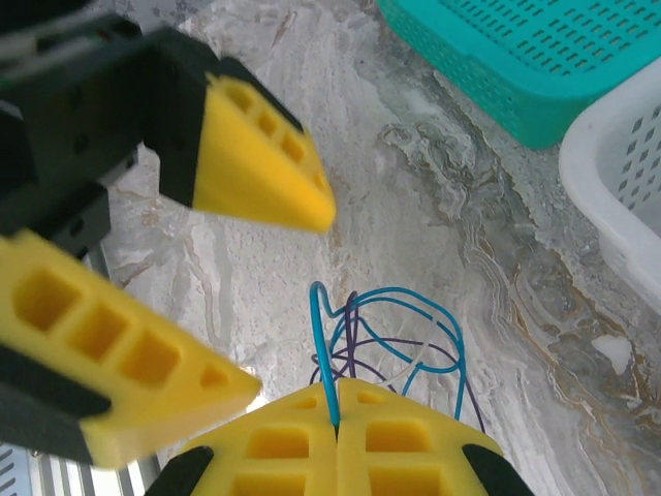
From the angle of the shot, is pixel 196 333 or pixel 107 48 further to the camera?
pixel 196 333

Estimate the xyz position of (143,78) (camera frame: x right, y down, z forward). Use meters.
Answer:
(-0.062, -0.056, 0.132)

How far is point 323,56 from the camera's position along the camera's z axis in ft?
1.274

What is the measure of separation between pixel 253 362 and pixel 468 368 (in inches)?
5.79

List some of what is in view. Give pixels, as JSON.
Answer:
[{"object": "blue cable", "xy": [327, 351]}]

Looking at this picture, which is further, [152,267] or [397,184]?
[152,267]

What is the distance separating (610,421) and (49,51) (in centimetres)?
29.5

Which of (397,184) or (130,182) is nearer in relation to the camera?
(397,184)

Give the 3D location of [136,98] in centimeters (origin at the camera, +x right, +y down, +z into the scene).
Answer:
(-6.6, -5.0, 13.4)

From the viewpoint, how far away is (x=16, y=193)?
103mm

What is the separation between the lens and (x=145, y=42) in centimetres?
12.7

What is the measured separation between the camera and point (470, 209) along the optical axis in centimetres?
28.8

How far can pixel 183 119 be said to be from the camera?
0.464ft

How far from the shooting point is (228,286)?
320 mm

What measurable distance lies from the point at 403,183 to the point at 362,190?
3.3 centimetres

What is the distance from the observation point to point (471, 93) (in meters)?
0.302

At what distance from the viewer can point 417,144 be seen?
321 mm

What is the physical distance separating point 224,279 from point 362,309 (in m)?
0.116
